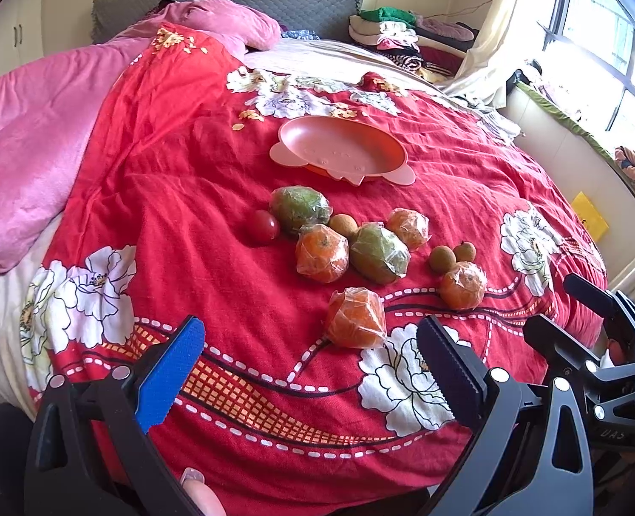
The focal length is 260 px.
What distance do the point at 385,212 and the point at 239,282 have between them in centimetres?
15.7

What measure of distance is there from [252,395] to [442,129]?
0.476m

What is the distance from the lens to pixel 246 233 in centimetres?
20.9

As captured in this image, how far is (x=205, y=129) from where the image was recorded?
295 mm

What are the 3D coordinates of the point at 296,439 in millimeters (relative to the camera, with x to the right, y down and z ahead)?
(-12, 110, 130)

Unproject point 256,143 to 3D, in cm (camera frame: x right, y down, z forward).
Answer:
(-7.2, -13.4, 28.2)

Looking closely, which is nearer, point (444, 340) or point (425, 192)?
point (444, 340)

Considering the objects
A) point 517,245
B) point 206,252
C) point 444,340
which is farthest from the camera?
point 517,245

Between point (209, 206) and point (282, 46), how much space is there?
1.248 meters

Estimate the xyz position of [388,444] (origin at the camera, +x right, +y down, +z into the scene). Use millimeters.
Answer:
(47, 122, 135)

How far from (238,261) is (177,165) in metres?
0.168

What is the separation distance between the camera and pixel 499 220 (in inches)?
10.24

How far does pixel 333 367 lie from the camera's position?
155 millimetres

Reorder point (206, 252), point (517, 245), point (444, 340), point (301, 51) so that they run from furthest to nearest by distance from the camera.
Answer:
point (301, 51) > point (517, 245) > point (206, 252) > point (444, 340)

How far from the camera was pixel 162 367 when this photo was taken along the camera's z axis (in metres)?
0.071

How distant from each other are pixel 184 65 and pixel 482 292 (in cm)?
49.3

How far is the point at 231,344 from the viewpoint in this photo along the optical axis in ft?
0.493

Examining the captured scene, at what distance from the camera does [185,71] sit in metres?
0.297

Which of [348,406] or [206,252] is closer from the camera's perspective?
[348,406]

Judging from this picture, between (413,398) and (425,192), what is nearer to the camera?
(413,398)

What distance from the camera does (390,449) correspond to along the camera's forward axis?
134 mm

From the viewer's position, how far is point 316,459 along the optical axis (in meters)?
0.124

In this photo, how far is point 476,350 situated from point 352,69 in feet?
3.012
